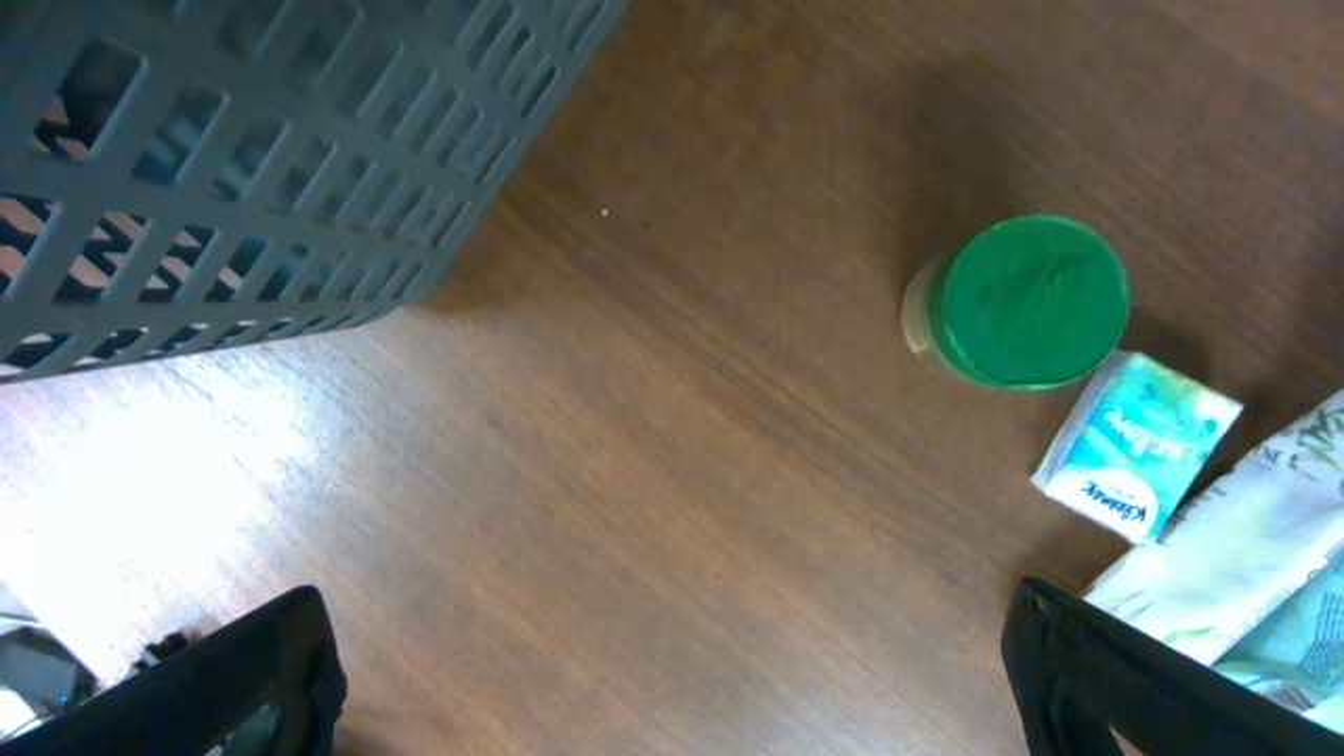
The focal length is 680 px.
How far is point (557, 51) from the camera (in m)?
0.30
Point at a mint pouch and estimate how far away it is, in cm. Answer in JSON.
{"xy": [1149, 418], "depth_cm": 29.6}
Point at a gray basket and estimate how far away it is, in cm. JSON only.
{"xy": [263, 148], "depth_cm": 18.2}
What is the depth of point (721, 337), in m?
0.35
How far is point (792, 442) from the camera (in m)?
0.35
